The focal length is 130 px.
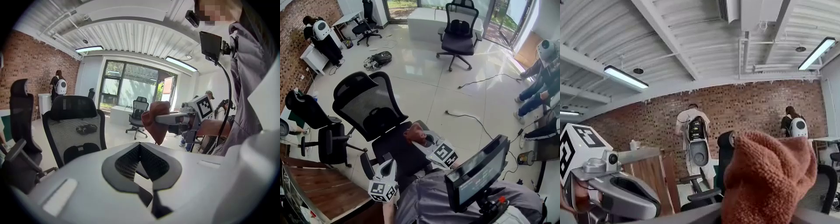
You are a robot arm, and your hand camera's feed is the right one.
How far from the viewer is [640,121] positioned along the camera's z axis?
4039 mm

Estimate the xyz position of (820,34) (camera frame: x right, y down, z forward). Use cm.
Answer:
(212.4, -171.6, 176.2)

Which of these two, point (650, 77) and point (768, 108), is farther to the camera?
point (650, 77)

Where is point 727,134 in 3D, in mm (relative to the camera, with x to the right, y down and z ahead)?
(266, 221, 1275)

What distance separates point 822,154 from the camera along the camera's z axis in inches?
82.04

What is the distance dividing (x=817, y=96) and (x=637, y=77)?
489.1cm

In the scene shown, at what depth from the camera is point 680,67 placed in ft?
11.453

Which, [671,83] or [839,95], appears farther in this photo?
[671,83]

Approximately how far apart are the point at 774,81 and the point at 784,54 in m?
0.746

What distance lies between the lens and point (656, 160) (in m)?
1.213

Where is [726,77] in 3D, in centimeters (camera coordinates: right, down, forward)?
(66.7, -93.2, 348.0)

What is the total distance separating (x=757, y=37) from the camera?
226.2 cm

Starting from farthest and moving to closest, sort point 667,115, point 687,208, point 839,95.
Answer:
point 667,115 → point 839,95 → point 687,208

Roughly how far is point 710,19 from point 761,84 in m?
2.009

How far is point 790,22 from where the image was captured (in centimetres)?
173.6

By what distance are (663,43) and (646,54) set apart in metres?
0.486

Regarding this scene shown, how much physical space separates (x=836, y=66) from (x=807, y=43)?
94.8cm

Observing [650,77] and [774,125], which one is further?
[650,77]

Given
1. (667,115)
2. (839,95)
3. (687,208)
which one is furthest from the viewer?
(667,115)

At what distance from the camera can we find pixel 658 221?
63 mm

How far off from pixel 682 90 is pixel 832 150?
4.043 m

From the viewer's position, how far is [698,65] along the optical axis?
11.206 ft

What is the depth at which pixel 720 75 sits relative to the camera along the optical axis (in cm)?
354.2
